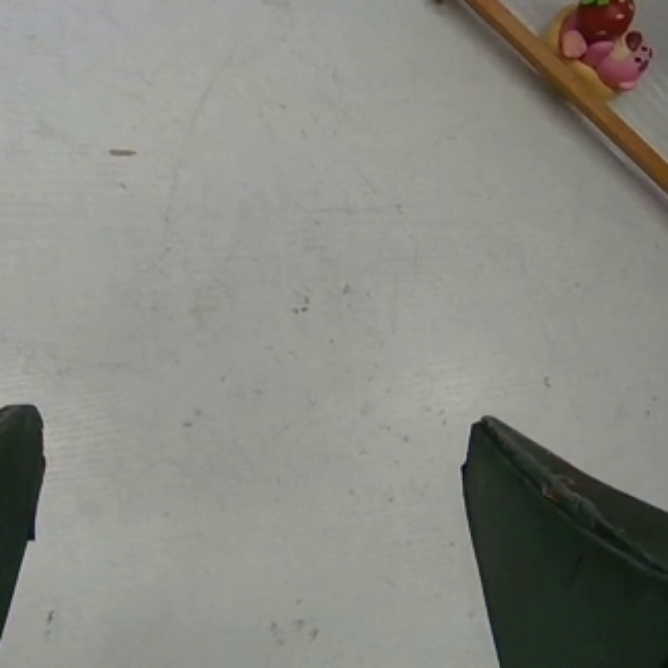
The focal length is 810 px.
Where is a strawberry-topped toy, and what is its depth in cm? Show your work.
Location: (590, 35)
Opposite edges: (580, 3), (643, 71)
Span in pixels = √((643 − 580)² + (71 − 3)²) = 93 px
Real span ≈ 5.4 cm
Distance = focal length × real span ÷ span in pixels = 810 × 5.4 ÷ 93 = 47.0 cm
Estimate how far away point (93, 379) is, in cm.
35.0
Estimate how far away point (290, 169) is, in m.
0.409
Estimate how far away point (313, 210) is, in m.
0.407
